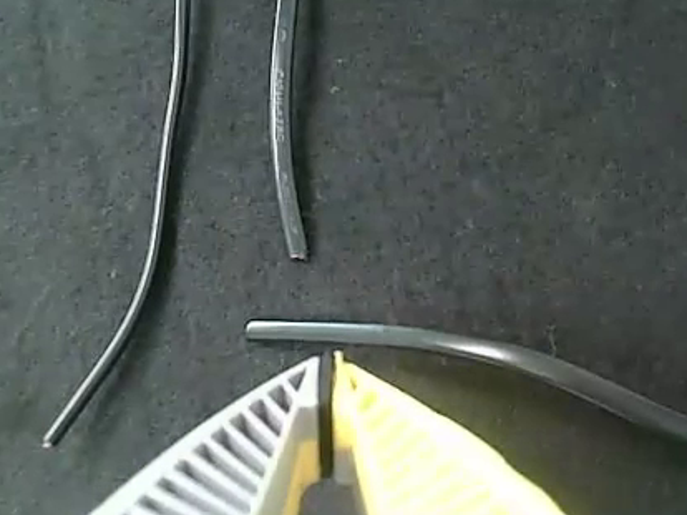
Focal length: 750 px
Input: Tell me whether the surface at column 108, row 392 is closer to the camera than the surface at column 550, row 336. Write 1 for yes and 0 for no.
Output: 0
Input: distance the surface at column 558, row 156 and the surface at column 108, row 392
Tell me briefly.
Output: I get 121 mm.
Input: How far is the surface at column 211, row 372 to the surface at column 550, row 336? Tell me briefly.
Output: Straight line: 79 mm.
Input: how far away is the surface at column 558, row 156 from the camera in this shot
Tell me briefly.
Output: 169 mm.
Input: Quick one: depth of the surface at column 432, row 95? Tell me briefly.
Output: I'd say 184 mm.
